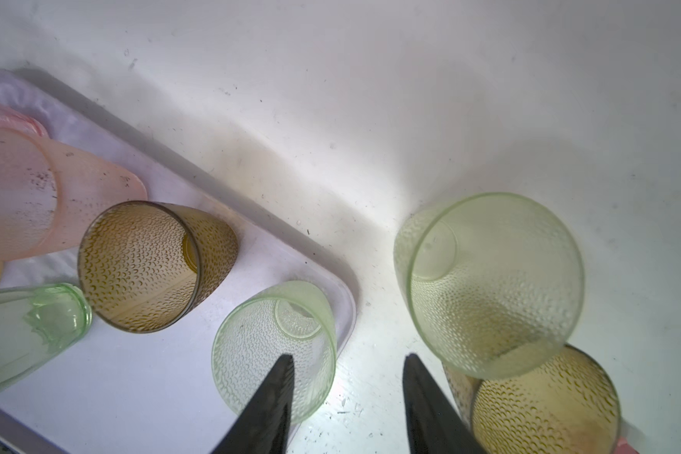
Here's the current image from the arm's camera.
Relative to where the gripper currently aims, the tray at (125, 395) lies 0.201 meters to the left and 0.152 meters down.
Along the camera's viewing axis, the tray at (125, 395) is 0.234 meters out.
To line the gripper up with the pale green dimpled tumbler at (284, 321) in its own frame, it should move 0.055 meters to the left and 0.092 meters down.
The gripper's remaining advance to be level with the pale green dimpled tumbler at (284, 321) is 0.105 meters.
